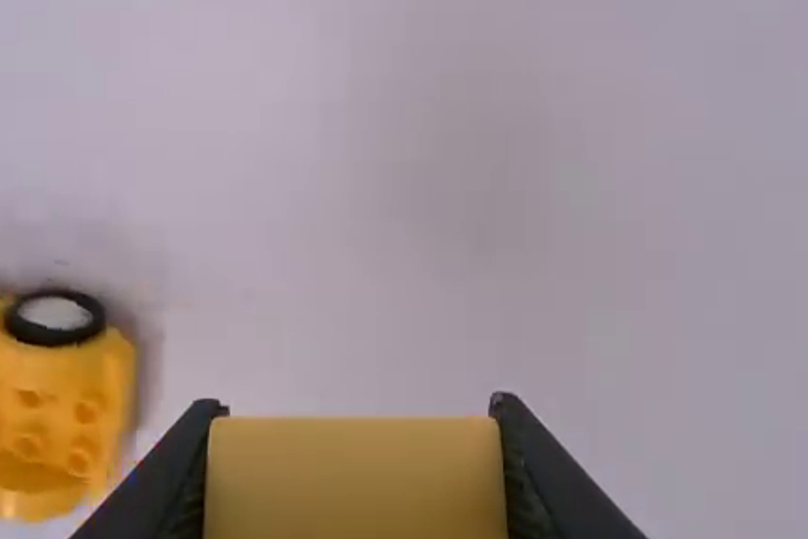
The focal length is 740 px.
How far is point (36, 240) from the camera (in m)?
0.216
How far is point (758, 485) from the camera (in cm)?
20.4
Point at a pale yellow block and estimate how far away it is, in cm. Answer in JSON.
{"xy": [376, 515], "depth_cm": 7.9}
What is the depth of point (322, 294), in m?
0.208
